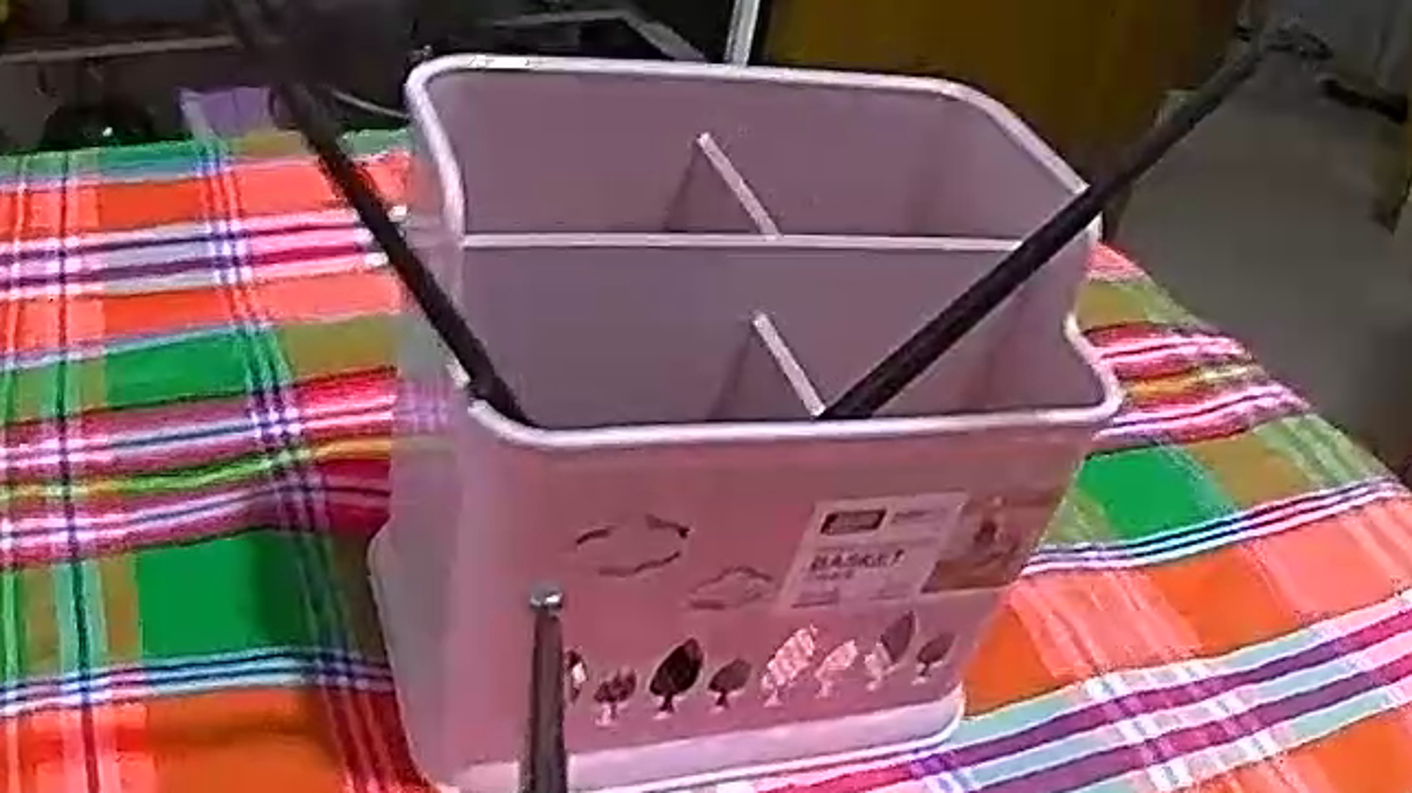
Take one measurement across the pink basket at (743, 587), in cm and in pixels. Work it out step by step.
True size: about 17.2 cm
Edges: (733, 780), (758, 69)
Size in pixels = sqrt((758 - 733)^2 + (780 - 69)^2) = 711 px
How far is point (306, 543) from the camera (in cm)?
35.9
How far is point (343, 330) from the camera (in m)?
0.44
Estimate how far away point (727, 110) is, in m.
0.31
